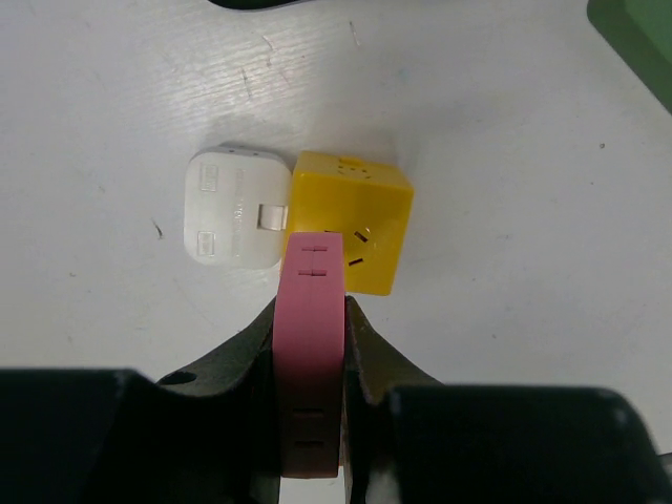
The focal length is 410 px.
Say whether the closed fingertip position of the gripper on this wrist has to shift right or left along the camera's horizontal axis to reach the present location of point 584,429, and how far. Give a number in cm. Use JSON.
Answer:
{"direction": "right", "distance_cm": 2.6}

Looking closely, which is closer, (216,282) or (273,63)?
(273,63)

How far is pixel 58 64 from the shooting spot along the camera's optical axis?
222 mm

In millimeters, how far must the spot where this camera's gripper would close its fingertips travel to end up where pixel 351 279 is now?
63

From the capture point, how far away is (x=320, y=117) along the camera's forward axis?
0.235 metres

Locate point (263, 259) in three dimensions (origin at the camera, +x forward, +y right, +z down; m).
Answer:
(0.236, -0.041, 0.003)

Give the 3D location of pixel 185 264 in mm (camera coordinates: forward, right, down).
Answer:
(270, -98, 6)

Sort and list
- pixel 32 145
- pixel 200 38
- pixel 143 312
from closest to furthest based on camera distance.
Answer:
1. pixel 200 38
2. pixel 32 145
3. pixel 143 312

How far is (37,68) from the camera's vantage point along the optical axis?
0.222 metres

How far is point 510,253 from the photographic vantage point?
0.272 meters

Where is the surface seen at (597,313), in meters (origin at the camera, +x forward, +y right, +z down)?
(0.291, 0.188, 0.042)

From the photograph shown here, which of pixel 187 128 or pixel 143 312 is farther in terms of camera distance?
pixel 143 312

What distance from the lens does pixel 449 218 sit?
0.856 ft

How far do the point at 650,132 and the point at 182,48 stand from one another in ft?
0.900

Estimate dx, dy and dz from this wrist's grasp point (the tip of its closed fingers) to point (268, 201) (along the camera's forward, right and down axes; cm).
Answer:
(7.4, -3.0, -4.7)

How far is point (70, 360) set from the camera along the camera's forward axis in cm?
29.8

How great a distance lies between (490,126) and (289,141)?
4.66 inches

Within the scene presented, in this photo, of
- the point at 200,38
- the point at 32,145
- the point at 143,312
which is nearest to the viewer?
the point at 200,38

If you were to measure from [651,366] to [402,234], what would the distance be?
0.254 m

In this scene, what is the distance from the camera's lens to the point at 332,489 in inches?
14.00

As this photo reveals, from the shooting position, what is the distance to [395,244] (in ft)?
0.670

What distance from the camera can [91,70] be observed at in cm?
22.3

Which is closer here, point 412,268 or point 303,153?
point 303,153

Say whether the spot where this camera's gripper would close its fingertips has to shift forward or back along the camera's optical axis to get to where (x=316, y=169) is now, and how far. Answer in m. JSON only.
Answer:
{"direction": "forward", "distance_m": 0.049}

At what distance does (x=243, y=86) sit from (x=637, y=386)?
1.184ft

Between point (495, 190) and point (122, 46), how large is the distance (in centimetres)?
22.9

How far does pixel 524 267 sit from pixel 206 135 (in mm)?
220
